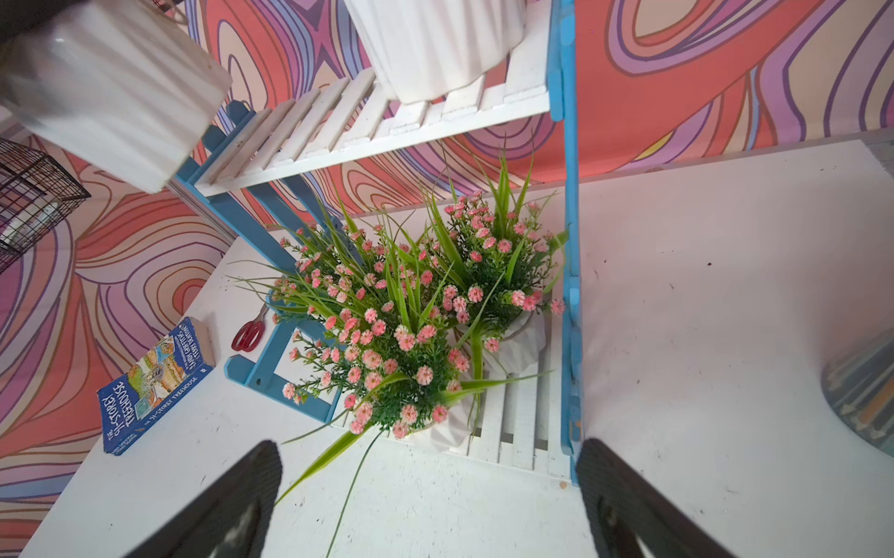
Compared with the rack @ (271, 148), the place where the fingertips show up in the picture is lower.
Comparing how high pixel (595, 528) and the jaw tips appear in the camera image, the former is lower.
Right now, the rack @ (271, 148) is 23.6 centimeters from the gripper tips.
